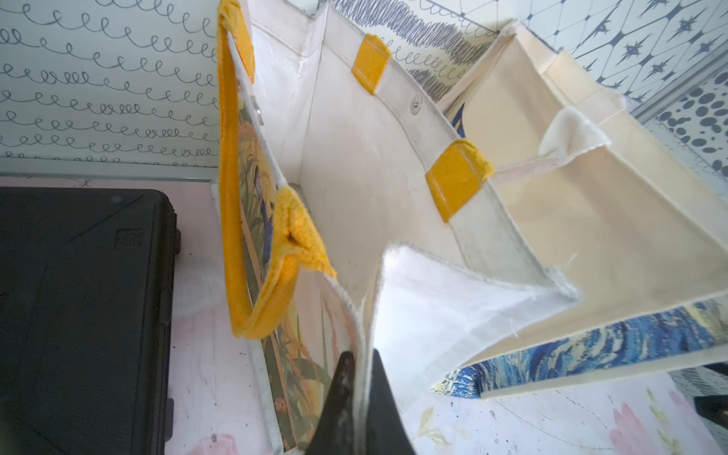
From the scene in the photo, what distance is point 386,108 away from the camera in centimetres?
20.4

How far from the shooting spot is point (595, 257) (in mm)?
156

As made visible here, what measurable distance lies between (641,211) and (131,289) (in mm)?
353

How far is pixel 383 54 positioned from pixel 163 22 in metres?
0.213

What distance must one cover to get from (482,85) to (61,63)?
41.9cm

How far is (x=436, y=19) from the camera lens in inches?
11.82

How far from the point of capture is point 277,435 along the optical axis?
9.82 inches

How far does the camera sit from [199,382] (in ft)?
0.809

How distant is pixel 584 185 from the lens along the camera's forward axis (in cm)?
16.4

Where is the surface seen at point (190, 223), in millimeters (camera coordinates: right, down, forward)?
(-210, 3, 319)

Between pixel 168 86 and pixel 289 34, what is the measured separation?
0.150 metres

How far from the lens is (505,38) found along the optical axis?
25.9 cm

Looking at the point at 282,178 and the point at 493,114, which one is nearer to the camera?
the point at 282,178

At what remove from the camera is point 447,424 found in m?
0.317

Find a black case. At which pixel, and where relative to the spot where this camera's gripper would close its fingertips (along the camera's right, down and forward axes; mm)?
(79,296), offset (-214, 3, 99)

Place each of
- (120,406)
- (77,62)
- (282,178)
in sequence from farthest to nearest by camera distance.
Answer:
(77,62), (120,406), (282,178)

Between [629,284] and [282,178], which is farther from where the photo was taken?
[629,284]

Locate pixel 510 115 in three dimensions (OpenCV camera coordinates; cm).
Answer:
(13.8, -9.0, 23.1)
